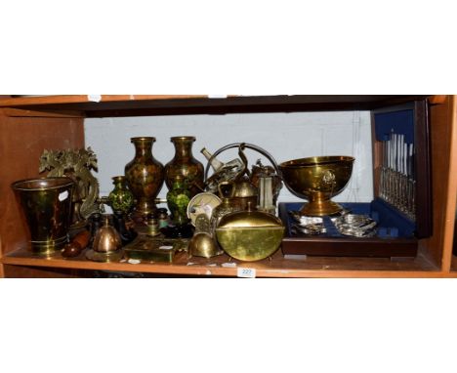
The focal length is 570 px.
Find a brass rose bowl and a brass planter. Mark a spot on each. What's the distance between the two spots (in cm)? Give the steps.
Brass rose bowl: at (317, 182), depth ≈ 166.2 cm
Brass planter: at (46, 211), depth ≈ 163.2 cm
Difference in the image plane ≈ 79.3 cm
Depth difference = 166.2 - 163.2 = 3.0 cm
Distance = √(difference in the image plane² + depth difference²) = √(79.3² + 3.0²) = 79.4 cm
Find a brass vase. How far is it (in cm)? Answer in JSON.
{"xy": [145, 176], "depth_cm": 190.0}
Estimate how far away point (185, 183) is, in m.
1.835
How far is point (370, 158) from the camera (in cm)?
197.5
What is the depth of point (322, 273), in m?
1.488
